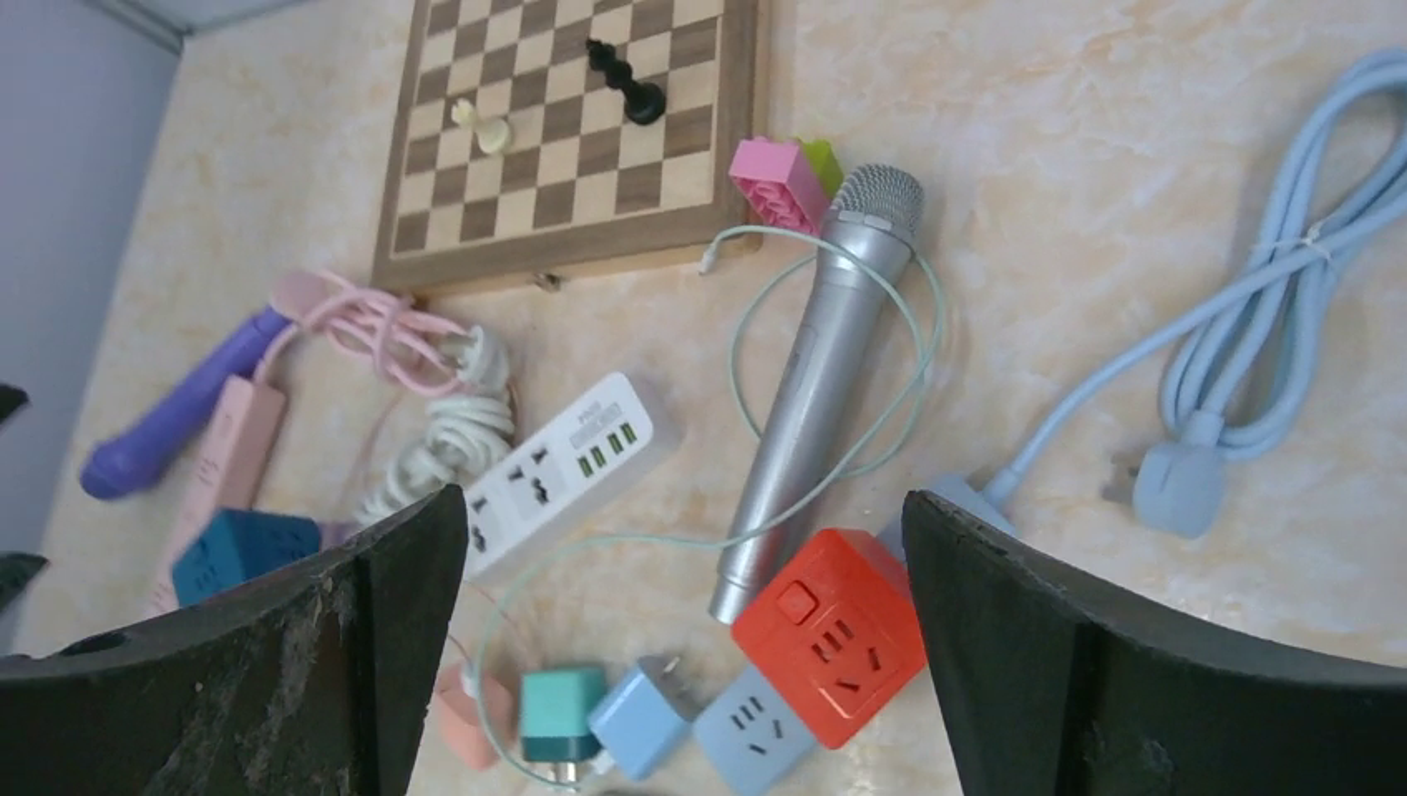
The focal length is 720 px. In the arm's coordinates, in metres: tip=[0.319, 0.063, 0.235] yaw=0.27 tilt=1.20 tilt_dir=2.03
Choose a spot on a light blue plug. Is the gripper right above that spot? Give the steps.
Light blue plug: pixel (642, 717)
Spot straight below the gripper: (845, 550)
Error right in the picture ≈ -0.120 m
Error up in the picture ≈ -0.071 m
Picture right, in the arm's axes = (cos(yaw), sin(yaw)) = (cos(0.27), sin(0.27)) = (0.964, 0.267)
Picture up, in the arm's axes = (-sin(yaw), cos(yaw)) = (-0.267, 0.964)
Move = error right × picture right + error up × picture up = -0.120 × (0.964, 0.267) + (-0.071) × (-0.267, 0.964) = (-0.097, -0.100) m
Target = tip + move = (0.319, 0.063) + (-0.097, -0.100) = (0.222, -0.037) m
Distance to move = √((-0.097)² + (-0.100)²) = 0.139 m
Lined up (within 0.02 m)? 0.139 ≥ 0.02, so no
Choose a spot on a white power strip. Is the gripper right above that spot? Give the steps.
White power strip: pixel (603, 443)
Spot straight below the gripper: (845, 550)
Error right in the picture ≈ -0.143 m
Error up in the picture ≈ 0.067 m
Picture right, in the arm's axes = (cos(yaw), sin(yaw)) = (cos(0.27), sin(0.27)) = (0.964, 0.267)
Picture up, in the arm's axes = (-sin(yaw), cos(yaw)) = (-0.267, 0.964)
Move = error right × picture right + error up × picture up = -0.143 × (0.964, 0.267) + 0.067 × (-0.267, 0.964) = (-0.156, 0.026) m
Target = tip + move = (0.319, 0.063) + (-0.156, 0.026) = (0.163, 0.089) m
Distance to move = √((-0.156)² + 0.026²) = 0.158 m
Lined up (within 0.02 m)? 0.158 ≥ 0.02, so no
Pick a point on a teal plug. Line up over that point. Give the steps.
Teal plug: pixel (564, 692)
Spot straight below the gripper: (845, 550)
Error right in the picture ≈ -0.168 m
Error up in the picture ≈ -0.063 m
Picture right, in the arm's axes = (cos(yaw), sin(yaw)) = (cos(0.27), sin(0.27)) = (0.964, 0.267)
Picture up, in the arm's axes = (-sin(yaw), cos(yaw)) = (-0.267, 0.964)
Move = error right × picture right + error up × picture up = -0.168 × (0.964, 0.267) + (-0.063) × (-0.267, 0.964) = (-0.145, -0.106) m
Target = tip + move = (0.319, 0.063) + (-0.145, -0.106) = (0.174, -0.043) m
Distance to move = √((-0.145)² + (-0.106)²) = 0.180 m
Lined up to begin with (within 0.02 m)? 0.180 ≥ 0.02, so no
